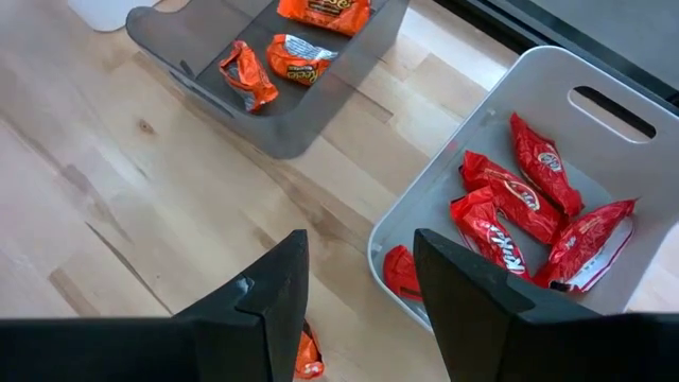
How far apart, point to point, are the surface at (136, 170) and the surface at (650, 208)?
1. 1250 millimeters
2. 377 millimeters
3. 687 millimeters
2.

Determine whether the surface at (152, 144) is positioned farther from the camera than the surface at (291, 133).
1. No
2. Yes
2.

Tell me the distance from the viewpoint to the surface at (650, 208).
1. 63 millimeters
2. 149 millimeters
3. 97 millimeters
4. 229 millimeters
4.

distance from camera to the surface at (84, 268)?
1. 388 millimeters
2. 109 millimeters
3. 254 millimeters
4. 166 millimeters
3.

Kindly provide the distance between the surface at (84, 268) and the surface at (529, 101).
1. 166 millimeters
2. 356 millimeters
2.

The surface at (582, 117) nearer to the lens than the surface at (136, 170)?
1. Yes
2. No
1.

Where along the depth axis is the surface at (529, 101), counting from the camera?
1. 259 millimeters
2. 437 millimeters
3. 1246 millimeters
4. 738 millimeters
1.

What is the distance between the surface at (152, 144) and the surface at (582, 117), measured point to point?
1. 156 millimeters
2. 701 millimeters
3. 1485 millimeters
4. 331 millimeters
4.

